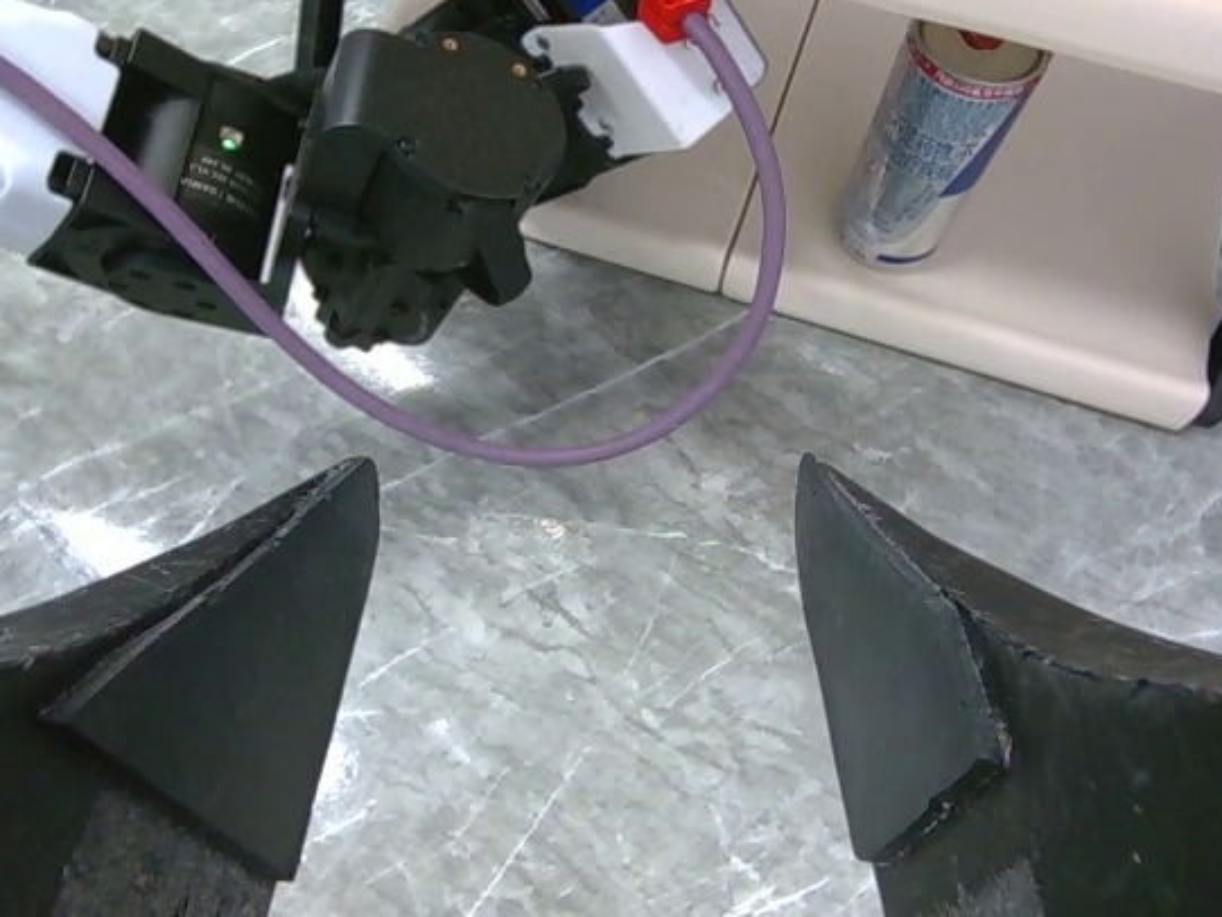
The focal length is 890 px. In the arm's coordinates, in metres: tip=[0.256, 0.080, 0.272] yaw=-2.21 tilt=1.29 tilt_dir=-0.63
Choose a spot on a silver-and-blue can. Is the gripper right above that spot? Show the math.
Silver-and-blue can: pixel (961, 86)
Spot straight below the gripper: (619, 654)
Error right in the image ≈ 0.127 m
Error up in the image ≈ 0.181 m
Image right, in the arm's axes = (cos(yaw), sin(yaw)) = (cos(-2.21), sin(-2.21)) = (-0.597, -0.803)
Image up, in the arm's axes = (-sin(yaw), cos(yaw)) = (0.803, -0.597)
Move = error right * image right + error up * image up = 0.127 * (-0.597, -0.803) + 0.181 * (0.803, -0.597) = (0.070, -0.210) m
Target = tip + move = (0.256, 0.080) + (0.070, -0.210) = (0.326, -0.130) m
Distance to move = sqrt(0.070^2 + (-0.210)^2) = 0.221 m
Lined up (within 0.02 m)? 0.221 >= 0.02, so no
